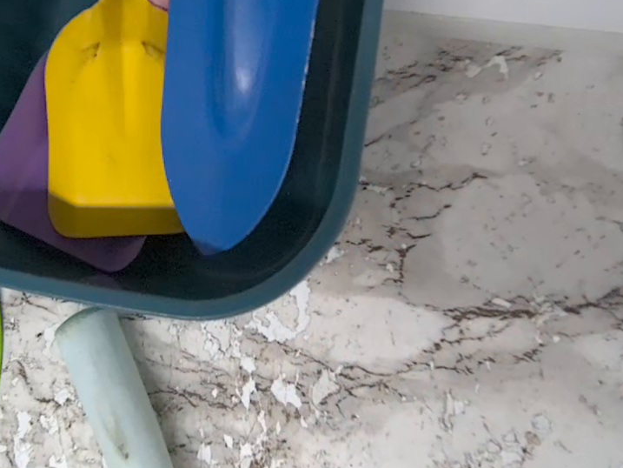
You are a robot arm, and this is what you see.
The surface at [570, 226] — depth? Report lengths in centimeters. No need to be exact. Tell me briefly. About 23 cm from the camera.
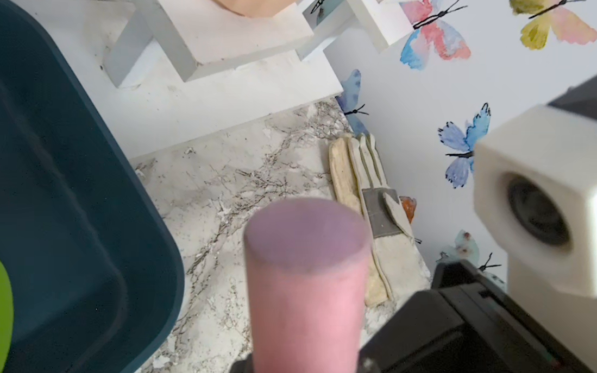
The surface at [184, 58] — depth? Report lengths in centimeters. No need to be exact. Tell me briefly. About 20 cm from the camera.
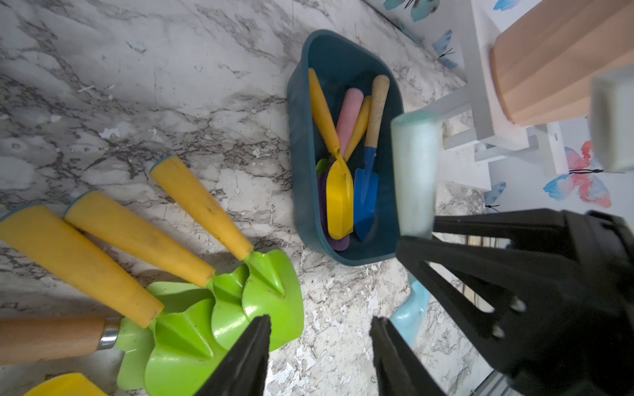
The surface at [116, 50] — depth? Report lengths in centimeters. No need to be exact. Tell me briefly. About 19 cm from the camera.
